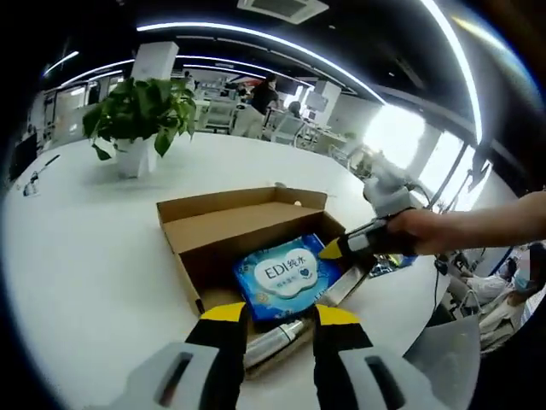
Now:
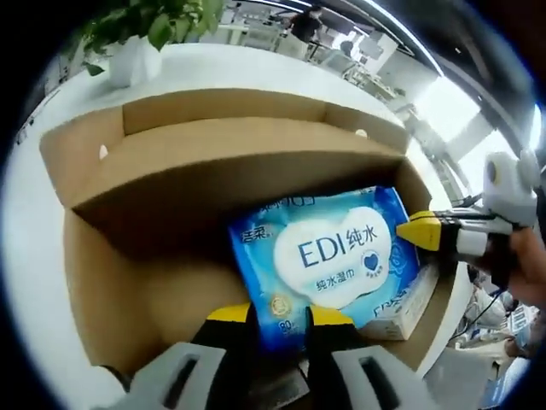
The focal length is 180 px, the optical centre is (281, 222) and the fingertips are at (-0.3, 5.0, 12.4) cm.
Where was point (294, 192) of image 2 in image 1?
[259, 247]
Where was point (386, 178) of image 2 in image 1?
[314, 225]
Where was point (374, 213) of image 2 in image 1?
[302, 250]
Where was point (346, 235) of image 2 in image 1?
[287, 262]
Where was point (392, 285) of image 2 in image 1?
[324, 282]
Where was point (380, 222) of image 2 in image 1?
[307, 253]
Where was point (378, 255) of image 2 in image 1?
[308, 269]
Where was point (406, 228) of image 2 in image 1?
[323, 252]
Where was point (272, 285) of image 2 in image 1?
[255, 289]
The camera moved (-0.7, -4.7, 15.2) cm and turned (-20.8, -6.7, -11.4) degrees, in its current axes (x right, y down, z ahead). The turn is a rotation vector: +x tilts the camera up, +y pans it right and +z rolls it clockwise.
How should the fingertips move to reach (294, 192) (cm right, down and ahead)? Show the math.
Same point in image 1: (259, 247)
Lens distortion: too large to triangulate
Depth ≈ 13.2 cm
Right of the camera = (x − centre x) × depth ÷ focal length = (294 − 281) × 13.2 ÷ 180 = 1.0 cm
Down from the camera = (y − centre y) × depth ÷ focal length = (192 − 222) × 13.2 ÷ 180 = -2.2 cm
Offset = (right, down, depth) − fingertips = (1.0, -2.2, 13.2) − (-0.3, 5.0, 12.4) = (1.3, -7.2, 0.8) cm
Is that point where the fingertips would close? no
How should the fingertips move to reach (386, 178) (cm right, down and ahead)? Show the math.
Same point in image 1: (314, 225)
Lens distortion: too large to triangulate
Depth ≈ 19.1 cm
Right of the camera ≈ 13.0 cm
Down from the camera ≈ -5.4 cm
Offset = (right, down, depth) − fingertips = (13.0, -5.4, 19.1) − (-0.3, 5.0, 12.4) = (13.3, -10.4, 6.7) cm
Is that point where the fingertips would close? no
